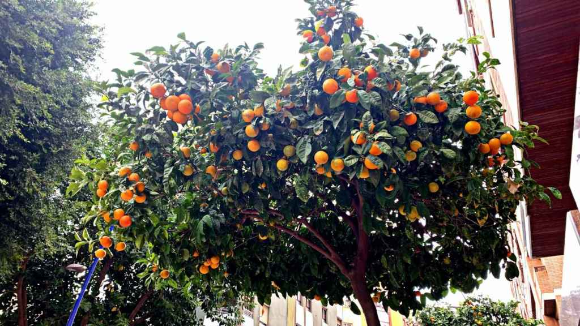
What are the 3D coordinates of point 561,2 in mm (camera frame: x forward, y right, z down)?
(3098, 2116, -1251)

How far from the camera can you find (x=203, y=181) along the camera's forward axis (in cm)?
327

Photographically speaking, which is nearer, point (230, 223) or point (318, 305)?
point (230, 223)

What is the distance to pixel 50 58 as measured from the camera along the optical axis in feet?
26.4

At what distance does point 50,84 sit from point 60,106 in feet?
1.91

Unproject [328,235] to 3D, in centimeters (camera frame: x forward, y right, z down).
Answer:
(430, 42, 79)

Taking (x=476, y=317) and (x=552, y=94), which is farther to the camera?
(x=476, y=317)

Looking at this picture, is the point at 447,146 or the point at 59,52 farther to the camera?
the point at 59,52

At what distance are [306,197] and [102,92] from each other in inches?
73.1

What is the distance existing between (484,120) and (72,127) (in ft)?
27.5

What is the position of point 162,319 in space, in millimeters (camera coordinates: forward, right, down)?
(11000, -3533, 4332)

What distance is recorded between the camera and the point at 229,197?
131 inches

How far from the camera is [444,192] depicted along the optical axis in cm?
353

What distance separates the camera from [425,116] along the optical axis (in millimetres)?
2871

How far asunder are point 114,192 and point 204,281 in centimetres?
151

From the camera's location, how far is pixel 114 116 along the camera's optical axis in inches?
131

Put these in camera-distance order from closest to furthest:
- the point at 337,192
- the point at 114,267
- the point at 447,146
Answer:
the point at 447,146 < the point at 337,192 < the point at 114,267

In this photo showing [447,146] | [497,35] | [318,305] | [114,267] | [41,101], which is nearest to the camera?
[447,146]

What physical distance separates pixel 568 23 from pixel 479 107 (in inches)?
51.0

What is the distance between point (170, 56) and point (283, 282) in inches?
101

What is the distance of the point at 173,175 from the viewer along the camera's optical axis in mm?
3227

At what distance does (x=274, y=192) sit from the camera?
3352 mm

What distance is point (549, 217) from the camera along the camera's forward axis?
666cm
